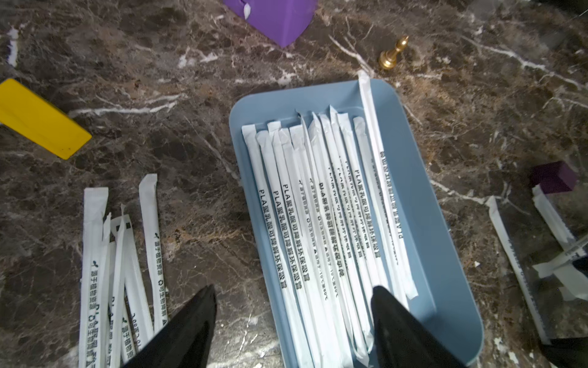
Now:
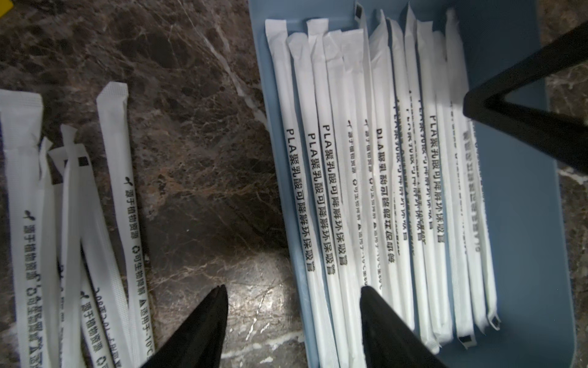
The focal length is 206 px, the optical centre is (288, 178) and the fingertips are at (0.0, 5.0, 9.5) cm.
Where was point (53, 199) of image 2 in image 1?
[110, 252]
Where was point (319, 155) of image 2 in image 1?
[282, 205]
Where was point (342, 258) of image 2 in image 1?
[305, 275]
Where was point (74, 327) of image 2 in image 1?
[118, 344]
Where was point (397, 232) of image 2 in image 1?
[343, 253]
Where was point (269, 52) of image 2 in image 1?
[245, 144]
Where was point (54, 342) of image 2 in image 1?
[103, 356]
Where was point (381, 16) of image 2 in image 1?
[313, 115]
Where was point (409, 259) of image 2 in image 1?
[356, 271]
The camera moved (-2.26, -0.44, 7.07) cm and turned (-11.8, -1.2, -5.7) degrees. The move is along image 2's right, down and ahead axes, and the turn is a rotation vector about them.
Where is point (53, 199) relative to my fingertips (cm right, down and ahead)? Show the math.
Match in image 1: (110, 252)
Lens distortion: small
Corrected for the turn = (110, 252) rotated by (11.8, 1.2, 5.7) degrees = (120, 190)
Disparity in x = 120 − 53 = 67 px
Pixels from centre = 120 − 288 = -168 px
Depth = (focal length × move right − pixels from centre × move ahead) ÷ disparity = (206 × (-2.26) − (-168) × 7.07) ÷ 67 = (-465.56 − (-1187.76)) ÷ 67 = 722.2 ÷ 67 = 10.8 cm
Right of the camera = (x − centre x) × depth ÷ focal length = (53 − 288) × 10.8 ÷ 206 = -12.3 cm
Down from the camera = (y − centre y) × depth ÷ focal length = (199 − 178) × 10.8 ÷ 206 = 1.1 cm
Offset = (right, down, depth) − fingertips = (-12.3, 1.1, 10.8) − (0.0, 5.0, 9.5) = (-12.3, -3.9, 1.3) cm
Would the fingertips close on that exact spot? no
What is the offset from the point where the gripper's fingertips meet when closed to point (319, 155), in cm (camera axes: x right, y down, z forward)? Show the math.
Match in image 1: (282, 205)
Lens distortion: small
Corrected for the turn = (282, 205) rotated by (11.8, 1.2, 5.7) degrees = (286, 162)
Disparity in x = 286 − 319 = -33 px
Pixels from centre = 286 − 288 = -2 px
Depth = (focal length × move right − pixels from centre × move ahead) ÷ disparity = (206 × (-2.26) − (-2) × 7.07) ÷ (-33) = (-465.56 − (-14.14)) ÷ (-33) = -451.42 ÷ (-33) = 13.7 cm
Right of the camera = (x − centre x) × depth ÷ focal length = (319 − 288) × 13.7 ÷ 206 = 2.1 cm
Down from the camera = (y − centre y) × depth ÷ focal length = (155 − 178) × 13.7 ÷ 206 = -1.5 cm
Offset = (right, down, depth) − fingertips = (2.1, -1.5, 13.7) − (0.0, 5.0, 9.5) = (2.1, -6.5, 4.2) cm
Would the fingertips close on that exact spot? no
